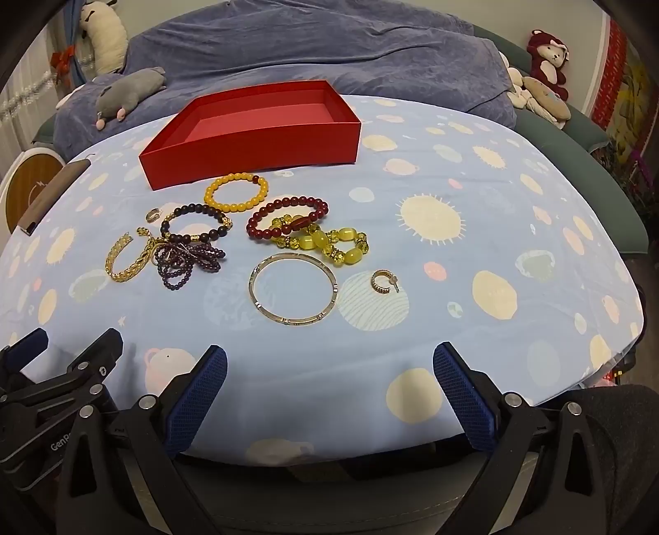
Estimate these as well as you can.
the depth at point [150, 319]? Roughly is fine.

15 cm

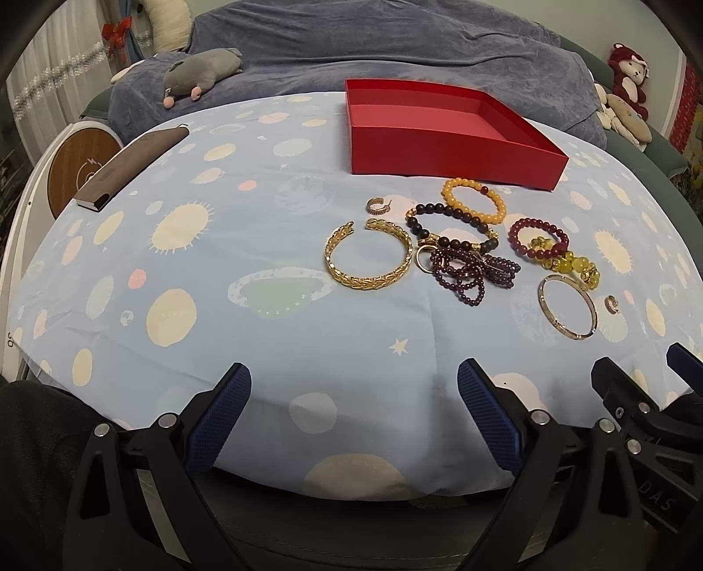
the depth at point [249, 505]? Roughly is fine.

10 cm

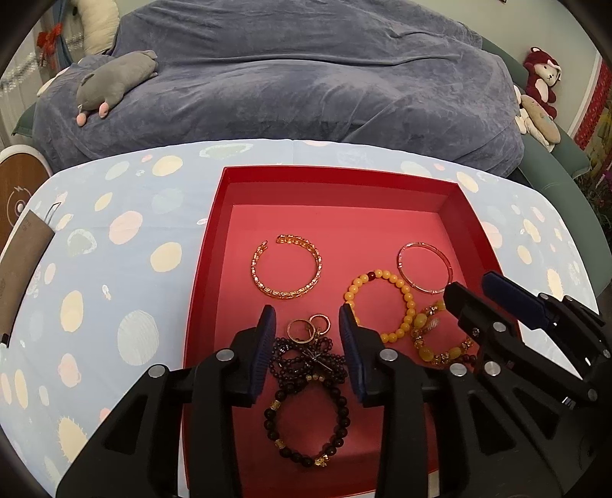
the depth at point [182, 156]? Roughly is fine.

28 cm

